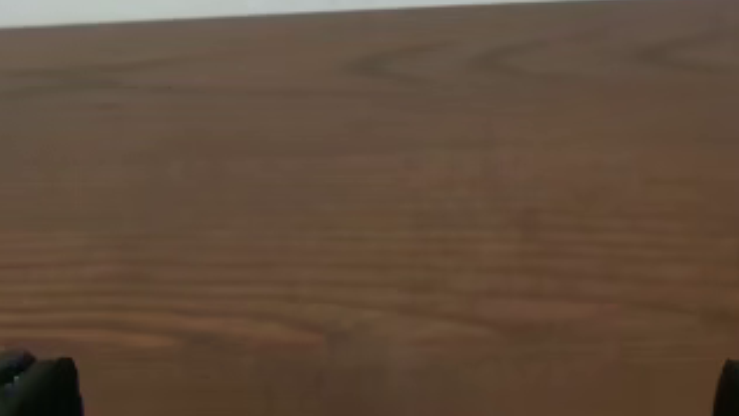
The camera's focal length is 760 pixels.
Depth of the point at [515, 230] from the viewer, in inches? 14.8 in
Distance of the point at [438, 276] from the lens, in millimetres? 354 mm
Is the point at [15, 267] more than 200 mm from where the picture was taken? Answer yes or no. yes
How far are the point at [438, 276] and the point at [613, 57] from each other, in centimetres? 24.9 cm
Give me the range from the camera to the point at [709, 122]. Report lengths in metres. 0.439 m
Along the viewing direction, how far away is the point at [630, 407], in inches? 11.4 in
